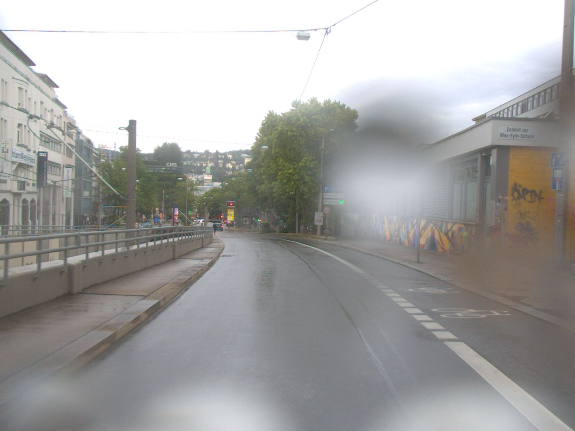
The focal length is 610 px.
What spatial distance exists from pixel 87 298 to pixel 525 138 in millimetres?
15138

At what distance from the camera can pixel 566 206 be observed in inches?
781

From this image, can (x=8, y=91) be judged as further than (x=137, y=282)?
Yes

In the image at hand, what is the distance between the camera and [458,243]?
2474 centimetres

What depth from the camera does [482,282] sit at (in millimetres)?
14282

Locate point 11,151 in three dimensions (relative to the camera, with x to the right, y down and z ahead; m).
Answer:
(-24.88, -5.51, 56.39)

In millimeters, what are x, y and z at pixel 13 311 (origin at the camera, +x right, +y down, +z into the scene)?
(-3580, 1200, 8200)

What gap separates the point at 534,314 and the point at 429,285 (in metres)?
4.32

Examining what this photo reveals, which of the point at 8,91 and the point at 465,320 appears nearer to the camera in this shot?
the point at 465,320

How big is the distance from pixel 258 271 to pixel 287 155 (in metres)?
42.6

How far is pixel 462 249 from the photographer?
2403 cm

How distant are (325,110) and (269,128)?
12.3 metres

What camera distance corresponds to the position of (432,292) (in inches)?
496

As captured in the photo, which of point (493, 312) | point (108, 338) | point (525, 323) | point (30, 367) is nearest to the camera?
point (30, 367)

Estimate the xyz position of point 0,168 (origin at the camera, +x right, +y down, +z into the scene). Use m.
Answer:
(-25.74, -4.02, 56.36)

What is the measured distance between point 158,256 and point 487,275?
9.22 m

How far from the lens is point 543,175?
1988 centimetres

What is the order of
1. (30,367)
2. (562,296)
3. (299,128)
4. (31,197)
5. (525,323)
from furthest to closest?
(31,197) → (299,128) → (562,296) → (525,323) → (30,367)

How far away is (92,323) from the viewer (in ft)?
25.8

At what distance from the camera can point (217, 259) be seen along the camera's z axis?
75.6 feet

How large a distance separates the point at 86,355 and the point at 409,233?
3166 centimetres

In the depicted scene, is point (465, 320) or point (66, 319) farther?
point (465, 320)

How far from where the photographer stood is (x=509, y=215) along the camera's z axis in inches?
786
